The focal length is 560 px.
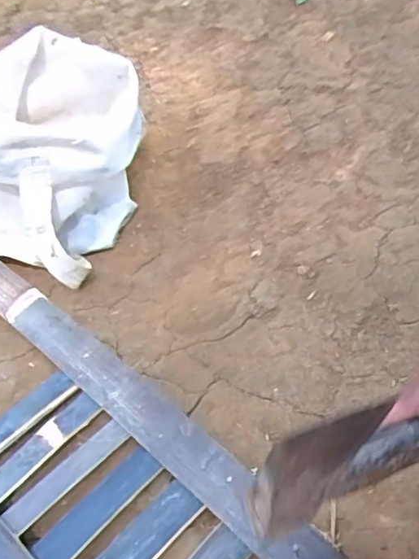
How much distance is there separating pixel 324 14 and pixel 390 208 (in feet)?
1.386

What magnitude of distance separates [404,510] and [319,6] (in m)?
0.776

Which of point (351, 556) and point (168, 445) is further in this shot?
point (168, 445)

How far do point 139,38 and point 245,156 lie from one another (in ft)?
1.034

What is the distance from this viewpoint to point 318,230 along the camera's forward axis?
24.26 inches

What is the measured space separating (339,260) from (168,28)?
0.516 meters

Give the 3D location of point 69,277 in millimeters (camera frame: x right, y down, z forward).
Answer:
(-133, -1, 548)

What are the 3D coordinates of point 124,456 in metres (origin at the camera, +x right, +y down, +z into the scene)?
(-0.070, 0.146, 0.452)

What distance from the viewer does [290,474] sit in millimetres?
265

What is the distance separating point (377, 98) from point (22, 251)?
48.7 centimetres

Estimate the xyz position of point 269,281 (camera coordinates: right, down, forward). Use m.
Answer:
(0.063, 0.004, 0.579)

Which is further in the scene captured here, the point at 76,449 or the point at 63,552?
the point at 76,449

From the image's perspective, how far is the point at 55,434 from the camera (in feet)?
1.503

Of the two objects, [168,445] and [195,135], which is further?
[195,135]

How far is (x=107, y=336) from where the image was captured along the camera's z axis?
535 mm

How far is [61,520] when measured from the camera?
422mm

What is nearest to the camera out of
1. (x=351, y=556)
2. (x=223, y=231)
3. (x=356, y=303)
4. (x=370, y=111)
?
(x=351, y=556)

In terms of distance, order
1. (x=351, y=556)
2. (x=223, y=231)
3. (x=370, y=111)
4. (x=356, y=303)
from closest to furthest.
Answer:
(x=351, y=556) → (x=356, y=303) → (x=223, y=231) → (x=370, y=111)

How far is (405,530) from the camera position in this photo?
1.344 feet

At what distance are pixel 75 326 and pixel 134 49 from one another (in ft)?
1.724

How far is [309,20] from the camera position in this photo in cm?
89.0

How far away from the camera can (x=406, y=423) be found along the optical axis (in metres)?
0.335

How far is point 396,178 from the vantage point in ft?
2.139
